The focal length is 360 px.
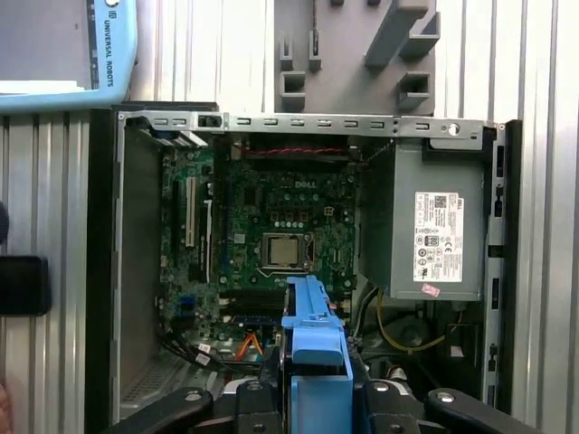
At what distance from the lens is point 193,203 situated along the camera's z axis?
0.44 metres

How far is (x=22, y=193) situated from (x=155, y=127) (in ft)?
0.99

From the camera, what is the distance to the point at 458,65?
1.521ft

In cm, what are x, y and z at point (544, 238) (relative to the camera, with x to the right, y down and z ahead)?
(33.6, 2.3, 46.6)

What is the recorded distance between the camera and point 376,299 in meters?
0.46

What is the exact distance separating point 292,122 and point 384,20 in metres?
0.17

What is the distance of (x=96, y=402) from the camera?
296mm

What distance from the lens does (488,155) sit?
30.2 centimetres

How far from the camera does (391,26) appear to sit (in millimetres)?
359

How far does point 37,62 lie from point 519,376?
738 millimetres

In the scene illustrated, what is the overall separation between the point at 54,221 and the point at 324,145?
380 mm

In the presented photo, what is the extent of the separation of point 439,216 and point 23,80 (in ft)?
1.67

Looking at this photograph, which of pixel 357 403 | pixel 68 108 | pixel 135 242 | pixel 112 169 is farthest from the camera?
pixel 68 108

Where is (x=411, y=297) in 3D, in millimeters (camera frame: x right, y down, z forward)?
(106, 67, 311)

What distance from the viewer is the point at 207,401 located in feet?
0.33

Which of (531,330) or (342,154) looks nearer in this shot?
(342,154)

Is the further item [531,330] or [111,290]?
[531,330]

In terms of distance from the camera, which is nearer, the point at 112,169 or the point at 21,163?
the point at 112,169

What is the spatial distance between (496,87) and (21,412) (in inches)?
29.99

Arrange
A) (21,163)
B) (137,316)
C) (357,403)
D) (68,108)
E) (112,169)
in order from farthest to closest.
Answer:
1. (21,163)
2. (68,108)
3. (137,316)
4. (112,169)
5. (357,403)

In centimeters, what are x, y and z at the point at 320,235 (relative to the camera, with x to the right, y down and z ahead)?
(3.9, 1.8, 45.1)

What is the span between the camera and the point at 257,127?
29.3cm

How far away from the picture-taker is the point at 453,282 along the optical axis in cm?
31.0
